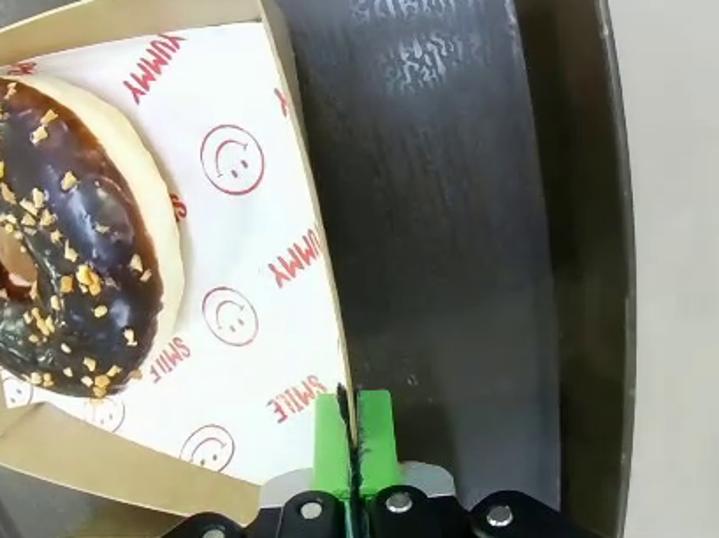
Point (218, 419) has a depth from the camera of 174 mm.
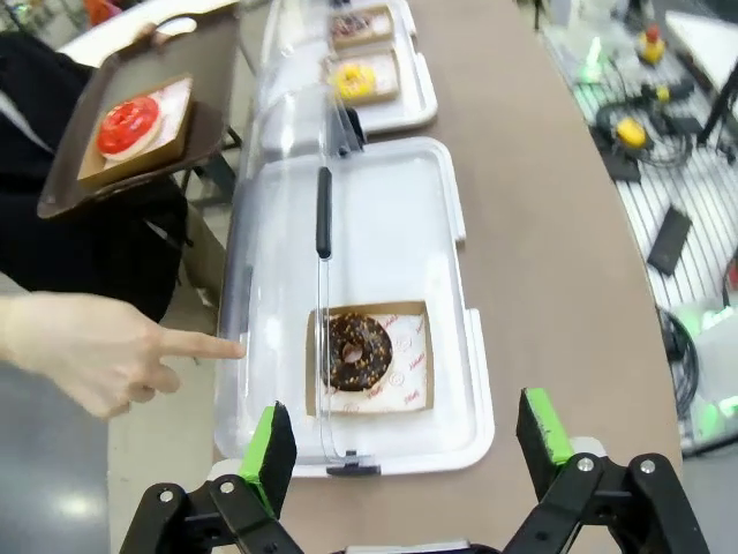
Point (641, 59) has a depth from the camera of 834 mm.
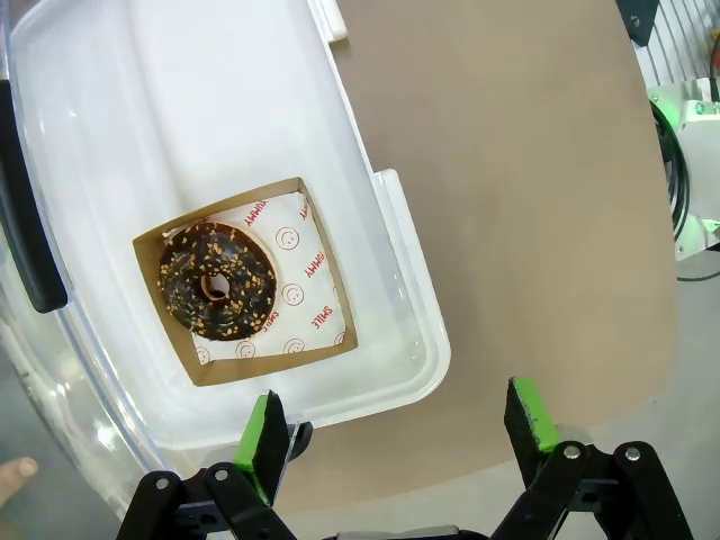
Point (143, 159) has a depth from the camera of 289 mm.
